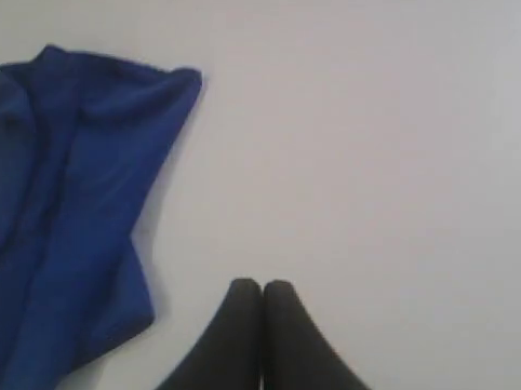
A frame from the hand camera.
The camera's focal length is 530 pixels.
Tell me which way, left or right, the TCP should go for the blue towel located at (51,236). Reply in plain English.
It's left for the blue towel located at (51,236).
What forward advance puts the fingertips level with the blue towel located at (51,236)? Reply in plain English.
Roughly 252 mm ahead of the tips.
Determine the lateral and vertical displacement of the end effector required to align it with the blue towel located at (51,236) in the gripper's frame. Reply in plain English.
Shift 149 mm to the left and 103 mm down.
